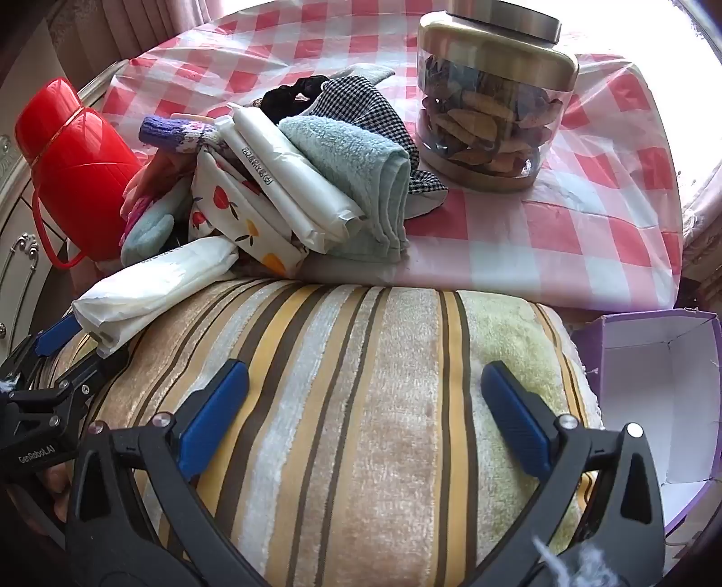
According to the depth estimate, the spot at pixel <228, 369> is 10 cm from the camera.
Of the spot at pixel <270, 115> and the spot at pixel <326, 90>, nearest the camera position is the spot at pixel <326, 90>.
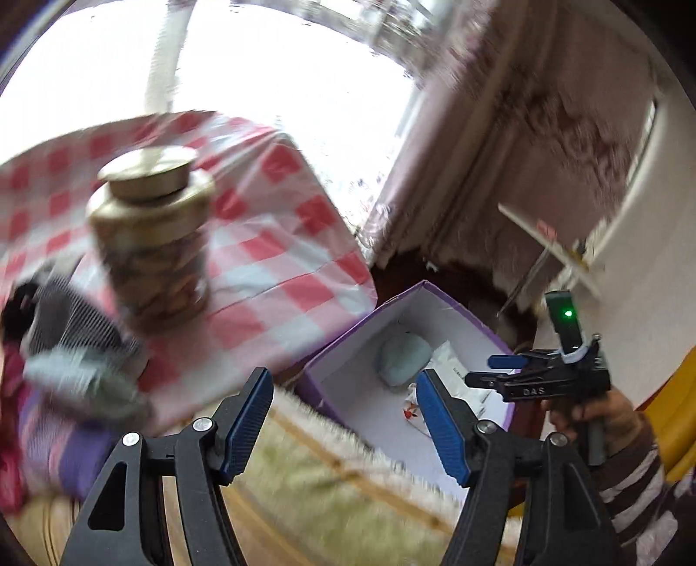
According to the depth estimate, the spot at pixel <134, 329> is 23 cm from the camera.
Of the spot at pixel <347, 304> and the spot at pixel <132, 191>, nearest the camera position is the spot at pixel <132, 191>.
